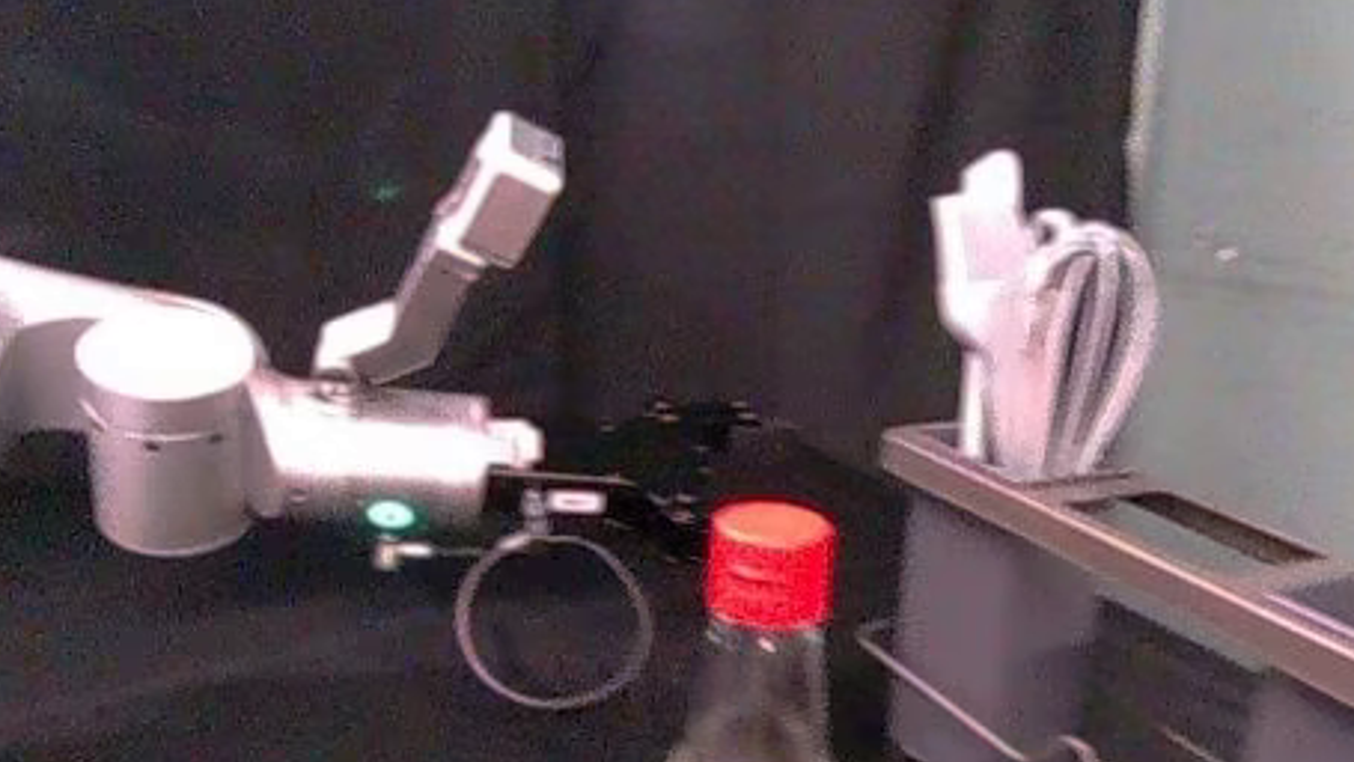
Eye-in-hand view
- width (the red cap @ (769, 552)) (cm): 3.0
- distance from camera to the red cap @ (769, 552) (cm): 27.7
